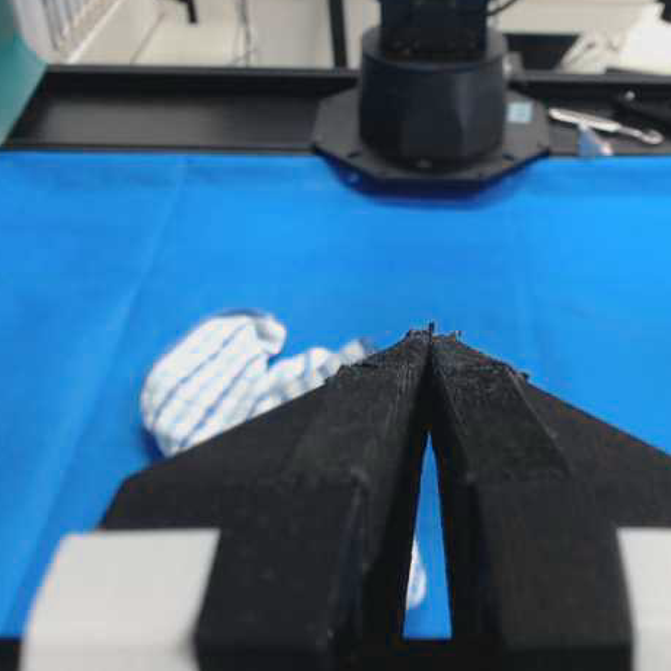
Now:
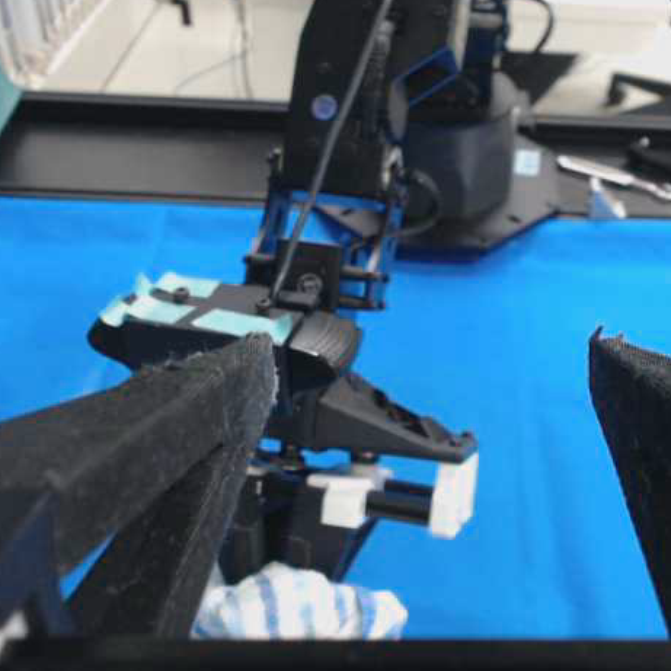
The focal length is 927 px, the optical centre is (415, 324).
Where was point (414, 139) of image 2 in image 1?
[414, 81]
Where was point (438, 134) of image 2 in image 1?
[438, 76]
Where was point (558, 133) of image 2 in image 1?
[548, 89]
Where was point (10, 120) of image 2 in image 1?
[37, 90]
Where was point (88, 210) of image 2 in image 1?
[114, 161]
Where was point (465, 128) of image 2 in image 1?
[462, 71]
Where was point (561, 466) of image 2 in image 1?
[555, 357]
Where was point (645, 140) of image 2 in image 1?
[631, 93]
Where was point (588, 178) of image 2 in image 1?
[577, 126]
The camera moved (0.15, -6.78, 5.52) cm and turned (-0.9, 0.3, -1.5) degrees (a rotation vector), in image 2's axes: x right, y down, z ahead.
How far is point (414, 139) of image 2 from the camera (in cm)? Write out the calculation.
In image 1: (414, 81)
Lens distortion: small
Without the rotation = (414, 81) rotated by (0.9, -0.3, 1.5) degrees = (416, 65)
Parallax in y = 65 - 139 = -74 px
Pixels from centre = 65 - 324 = -259 px
Depth = (focal length * move down - pixels from centre * move ahead) / parallax = (927 * (-6.78) - (-259) * 5.52) / (-74) = (-6285.06 - (-1429.68)) / (-74) = -4855.38 / (-74) = 65.6 cm
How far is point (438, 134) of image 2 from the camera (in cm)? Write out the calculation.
In image 1: (438, 76)
Lens distortion: small
Without the rotation = (438, 76) rotated by (0.9, -0.3, 1.5) degrees = (440, 61)
Parallax in y = 61 - 134 = -73 px
Pixels from centre = 61 - 324 = -263 px
Depth = (focal length * move down - pixels from centre * move ahead) / parallax = (927 * (-6.78) - (-263) * 5.52) / (-73) = (-6285.06 - (-1451.76)) / (-73) = -4833.3 / (-73) = 66.2 cm
